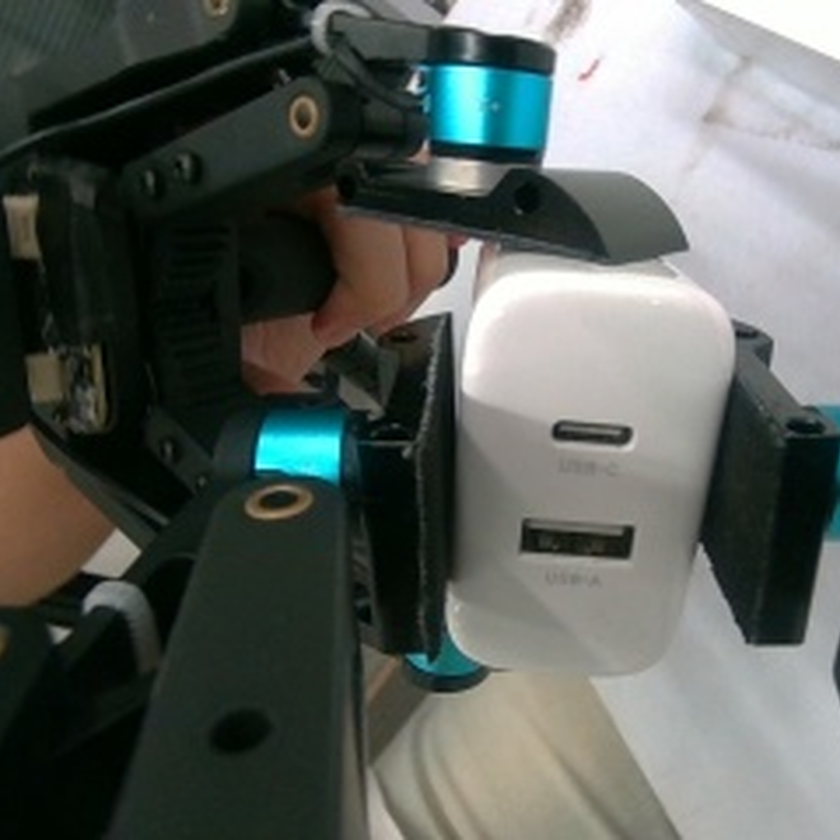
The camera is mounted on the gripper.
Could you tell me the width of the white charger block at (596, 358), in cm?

2.7 centimetres or so.

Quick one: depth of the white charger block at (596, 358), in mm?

About 79 millimetres from the camera.

